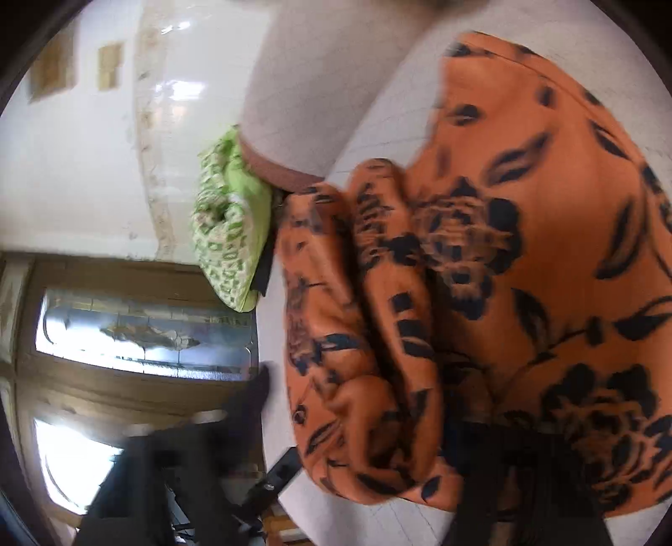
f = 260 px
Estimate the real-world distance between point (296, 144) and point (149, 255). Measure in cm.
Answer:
121.4 cm
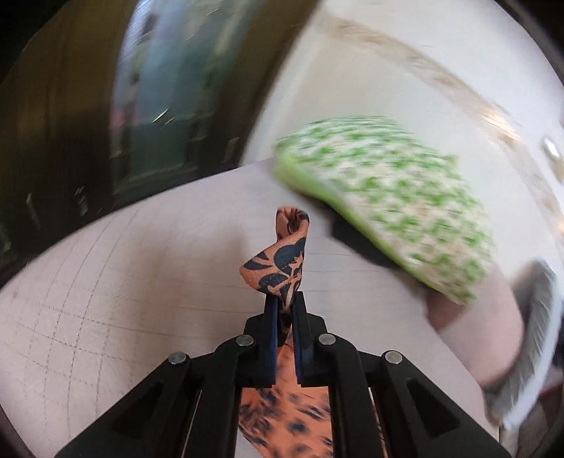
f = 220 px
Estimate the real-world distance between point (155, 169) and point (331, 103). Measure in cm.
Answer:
70.3 cm
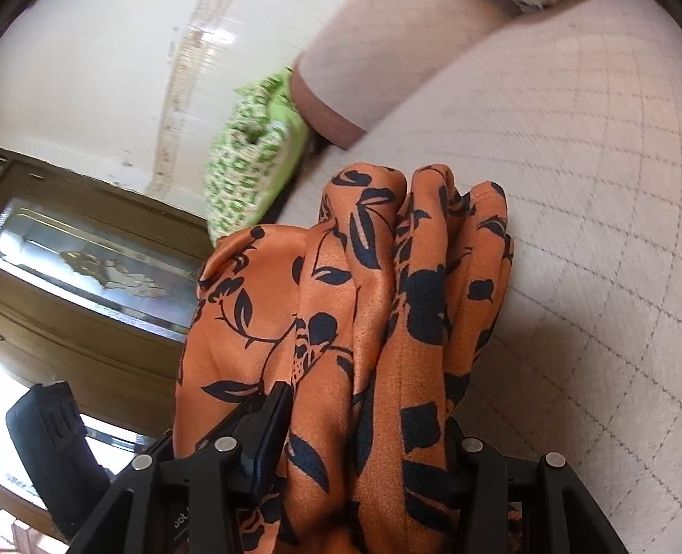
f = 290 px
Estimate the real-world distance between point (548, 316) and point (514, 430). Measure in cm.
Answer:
7.2 cm
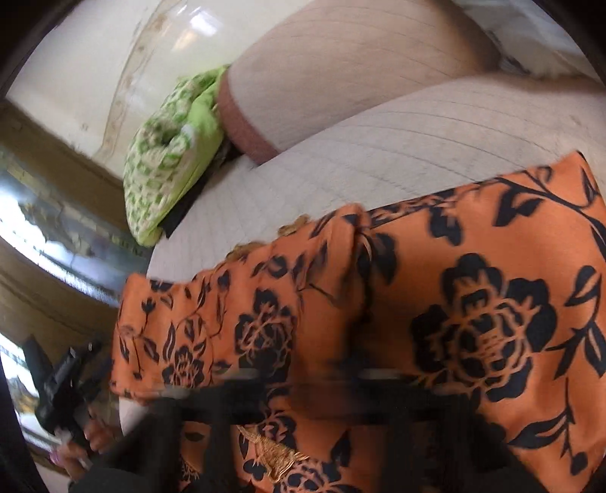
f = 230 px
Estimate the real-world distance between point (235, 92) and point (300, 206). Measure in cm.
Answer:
29.4 cm
